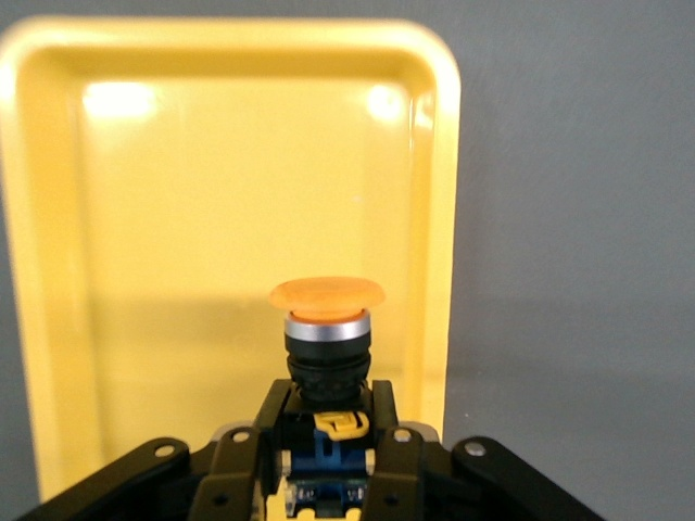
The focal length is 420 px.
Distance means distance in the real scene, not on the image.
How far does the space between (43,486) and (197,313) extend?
15.6cm

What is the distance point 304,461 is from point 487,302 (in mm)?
188

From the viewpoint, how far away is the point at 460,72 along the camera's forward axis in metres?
0.26

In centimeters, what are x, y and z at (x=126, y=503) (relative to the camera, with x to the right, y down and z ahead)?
(-5.0, 5.4, 9.4)

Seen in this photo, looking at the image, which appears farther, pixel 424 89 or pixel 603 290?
pixel 603 290

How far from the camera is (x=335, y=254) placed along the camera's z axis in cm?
27.8

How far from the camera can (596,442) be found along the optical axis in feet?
0.97

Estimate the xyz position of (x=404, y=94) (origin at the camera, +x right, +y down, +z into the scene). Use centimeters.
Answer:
(3.3, -10.3, 25.9)

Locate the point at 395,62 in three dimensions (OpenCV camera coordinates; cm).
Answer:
(2.6, -11.5, 24.0)

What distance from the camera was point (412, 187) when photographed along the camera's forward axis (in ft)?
0.88

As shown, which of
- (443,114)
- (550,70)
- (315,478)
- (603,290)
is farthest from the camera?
(603,290)

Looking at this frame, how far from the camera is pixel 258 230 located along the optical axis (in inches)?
10.89

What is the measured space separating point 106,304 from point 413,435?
0.829 ft

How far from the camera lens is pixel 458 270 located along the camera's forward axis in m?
0.28

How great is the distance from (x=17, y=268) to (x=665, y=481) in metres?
0.46

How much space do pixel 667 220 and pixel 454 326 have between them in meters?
0.15

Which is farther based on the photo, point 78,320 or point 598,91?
point 78,320

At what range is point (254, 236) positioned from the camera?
0.910 ft

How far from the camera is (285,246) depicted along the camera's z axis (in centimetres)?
27.8

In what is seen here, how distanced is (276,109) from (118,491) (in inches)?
8.88

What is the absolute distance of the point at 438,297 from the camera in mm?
254

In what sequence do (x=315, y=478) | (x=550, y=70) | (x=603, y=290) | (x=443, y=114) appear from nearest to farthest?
(x=315, y=478) → (x=443, y=114) → (x=550, y=70) → (x=603, y=290)
